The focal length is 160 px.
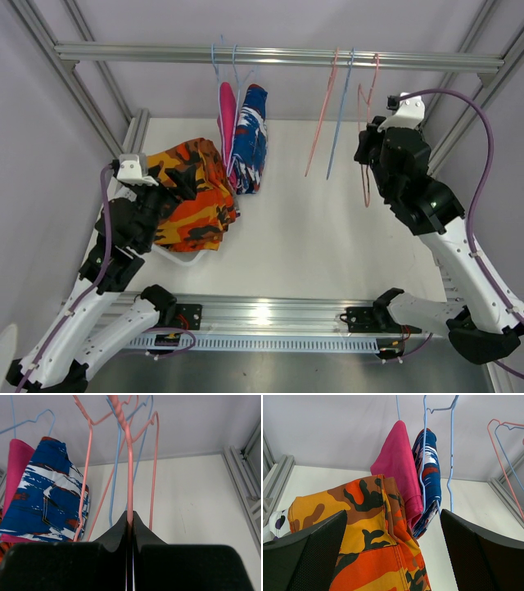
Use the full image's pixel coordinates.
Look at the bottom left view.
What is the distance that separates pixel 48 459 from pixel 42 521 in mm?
154

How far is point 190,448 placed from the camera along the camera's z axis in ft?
2.231

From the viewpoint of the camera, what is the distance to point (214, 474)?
24.71 inches

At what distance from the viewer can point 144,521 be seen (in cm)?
57.6

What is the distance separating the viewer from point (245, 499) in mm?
520

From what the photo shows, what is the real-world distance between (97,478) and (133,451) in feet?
0.656

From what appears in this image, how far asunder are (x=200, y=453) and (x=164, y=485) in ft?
0.739

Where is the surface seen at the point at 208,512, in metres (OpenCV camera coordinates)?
(0.265, 0.066, 0.555)

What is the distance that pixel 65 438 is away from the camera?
64.2 centimetres

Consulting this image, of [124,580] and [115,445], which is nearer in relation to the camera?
[124,580]

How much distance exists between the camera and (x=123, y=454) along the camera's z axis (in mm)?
714

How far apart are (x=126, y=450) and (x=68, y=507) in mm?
368

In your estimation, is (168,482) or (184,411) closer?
(184,411)

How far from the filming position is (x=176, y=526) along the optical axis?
549 mm

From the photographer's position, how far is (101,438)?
0.639m

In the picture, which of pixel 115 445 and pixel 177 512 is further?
pixel 115 445

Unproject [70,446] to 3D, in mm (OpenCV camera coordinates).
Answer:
(-264, -201, 677)
